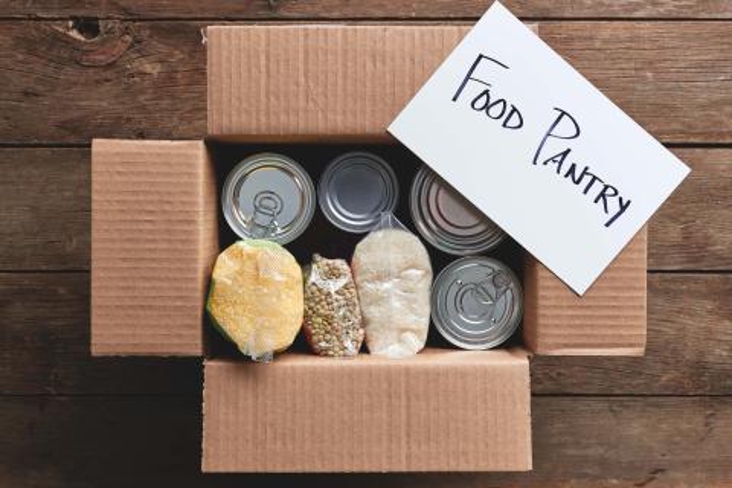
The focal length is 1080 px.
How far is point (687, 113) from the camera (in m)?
1.054
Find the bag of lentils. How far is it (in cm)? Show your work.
Pixel: (331, 308)
Opposite edges: (324, 258), (339, 356)
Size in pixels = sqrt((339 - 324)^2 + (356 - 258)^2) = 99 px
Actual size: about 8.0 cm
Distance = focal length * actual size / size in pixels = 1080 * 8.0 / 99 = 87.3 cm
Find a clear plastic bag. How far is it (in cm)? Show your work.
Pixel: (394, 288)
Opposite edges: (388, 214), (398, 357)
Size in pixels = sqrt((398 - 388)^2 + (357 - 214)^2) = 143 px
Actual size: about 11.8 cm
Distance = focal length * actual size / size in pixels = 1080 * 11.8 / 143 = 89.1 cm
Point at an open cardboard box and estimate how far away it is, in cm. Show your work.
Pixel: (298, 382)
Opposite edges: (96, 144), (526, 446)
Size in pixels = sqrt((526 - 96)^2 + (446 - 144)^2) = 525 px
Actual size: about 41.6 cm
Distance = focal length * actual size / size in pixels = 1080 * 41.6 / 525 = 85.6 cm
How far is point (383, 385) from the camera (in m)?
0.855
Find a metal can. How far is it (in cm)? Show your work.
Pixel: (450, 217)
Opposite edges: (412, 185), (490, 249)
Size in pixels = sqrt((490 - 412)^2 + (249 - 185)^2) = 101 px
Actual size: about 8.3 cm
Distance = focal length * actual size / size in pixels = 1080 * 8.3 / 101 = 88.8 cm
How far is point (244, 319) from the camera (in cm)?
84.5
